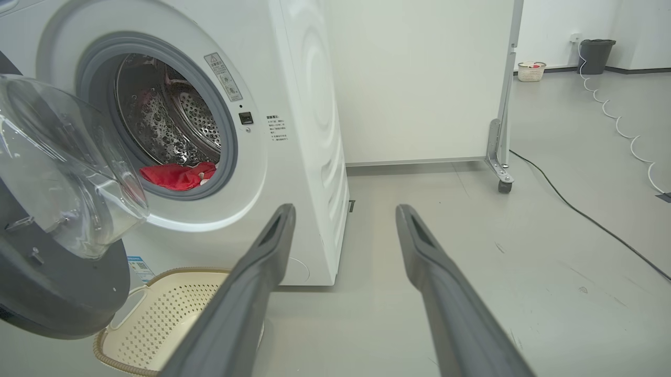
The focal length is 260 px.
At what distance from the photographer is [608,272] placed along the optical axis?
1.847 ft

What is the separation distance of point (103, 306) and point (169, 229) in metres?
0.291

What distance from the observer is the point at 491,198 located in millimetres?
867

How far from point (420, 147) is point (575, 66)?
225.1 cm

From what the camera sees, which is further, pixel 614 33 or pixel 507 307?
pixel 614 33

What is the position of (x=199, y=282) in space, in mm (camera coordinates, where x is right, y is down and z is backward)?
(-307, 217, -577)

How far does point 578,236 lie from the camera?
0.669m

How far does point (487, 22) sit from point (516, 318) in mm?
796

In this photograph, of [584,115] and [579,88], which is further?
[579,88]

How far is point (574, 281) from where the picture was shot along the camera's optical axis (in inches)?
22.10

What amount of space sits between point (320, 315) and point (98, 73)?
2.100ft

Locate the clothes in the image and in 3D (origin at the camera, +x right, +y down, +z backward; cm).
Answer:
(176,175), at (-35.9, -2.7, -57.5)

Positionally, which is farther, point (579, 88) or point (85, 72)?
point (579, 88)

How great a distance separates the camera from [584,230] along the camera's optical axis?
683 millimetres

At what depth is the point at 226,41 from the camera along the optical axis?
0.358 metres

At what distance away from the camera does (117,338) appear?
0.460 m

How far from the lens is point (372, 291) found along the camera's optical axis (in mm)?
616

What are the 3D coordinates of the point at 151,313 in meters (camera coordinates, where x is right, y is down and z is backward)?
(-0.397, 0.275, -0.540)
